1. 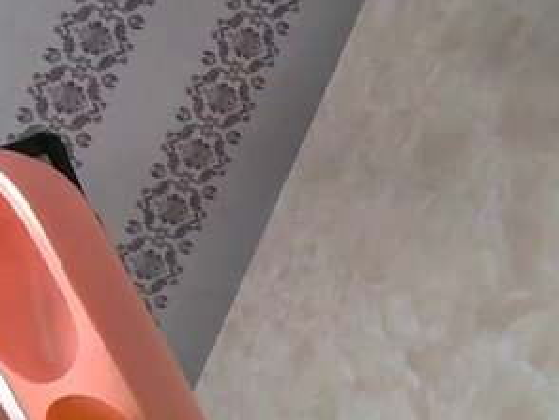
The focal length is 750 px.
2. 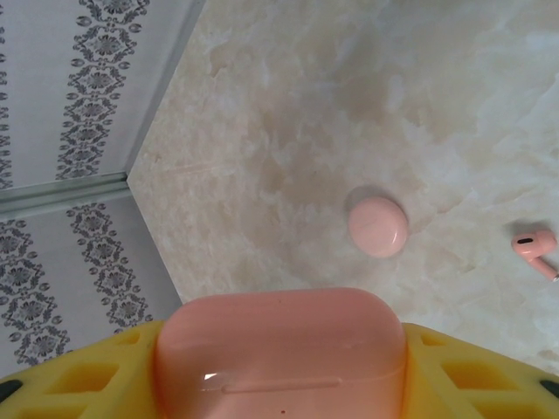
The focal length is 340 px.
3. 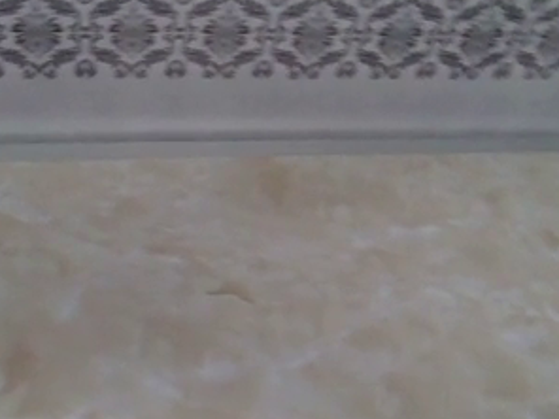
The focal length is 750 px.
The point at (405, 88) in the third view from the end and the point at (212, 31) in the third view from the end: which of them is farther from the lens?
That's the point at (212, 31) in the third view from the end.

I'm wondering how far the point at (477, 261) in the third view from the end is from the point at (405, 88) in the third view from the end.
Roughly 0.189 meters.

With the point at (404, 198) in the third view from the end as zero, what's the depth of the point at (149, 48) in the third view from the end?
Something like 0.195 meters.

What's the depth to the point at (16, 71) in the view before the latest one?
0.384 meters from the camera.

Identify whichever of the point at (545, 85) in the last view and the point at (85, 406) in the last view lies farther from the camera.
The point at (545, 85) in the last view, I'd say.

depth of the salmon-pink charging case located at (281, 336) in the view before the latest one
The depth is 0.073 meters.

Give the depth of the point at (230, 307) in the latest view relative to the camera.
Estimated at 0.434 meters.

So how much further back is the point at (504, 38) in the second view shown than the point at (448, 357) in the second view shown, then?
0.125 meters.

